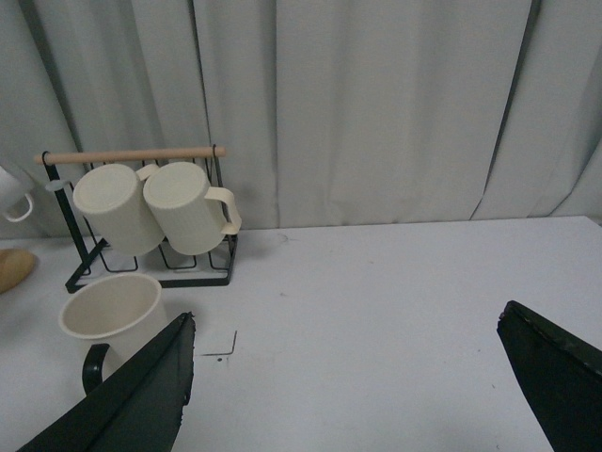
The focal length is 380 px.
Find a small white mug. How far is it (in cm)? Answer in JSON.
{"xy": [118, 311], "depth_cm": 39.8}
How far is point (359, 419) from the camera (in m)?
0.347
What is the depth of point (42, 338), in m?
0.444
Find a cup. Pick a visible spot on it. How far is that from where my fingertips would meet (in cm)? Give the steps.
Where the fingertips would meet: pixel (330, 314), depth ≈ 10.0 cm
Cup: pixel (181, 197), depth ≈ 42.0 cm
Ahead = object depth - fingertip depth = 42.0 - 10.0 = 32.0 cm
Right of the fingertips ≈ -14.3 cm
Down from the fingertips ≈ -6.0 cm
Total distance = √(ahead² + right² + down²) = √(32.0² + (-14.3)² + (-6.0)²) = 35.6 cm
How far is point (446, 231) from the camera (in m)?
0.631
